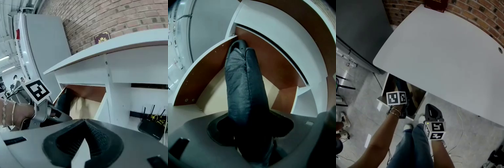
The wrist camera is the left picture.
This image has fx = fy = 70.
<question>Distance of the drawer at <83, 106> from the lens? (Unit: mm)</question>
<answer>352 mm.</answer>
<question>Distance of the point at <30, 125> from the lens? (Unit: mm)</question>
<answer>114 mm.</answer>
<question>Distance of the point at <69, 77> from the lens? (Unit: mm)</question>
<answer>285 mm.</answer>
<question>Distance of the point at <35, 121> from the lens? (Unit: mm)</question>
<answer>126 mm.</answer>
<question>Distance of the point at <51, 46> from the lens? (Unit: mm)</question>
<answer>694 mm.</answer>
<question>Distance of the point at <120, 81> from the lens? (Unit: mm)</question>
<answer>157 mm.</answer>
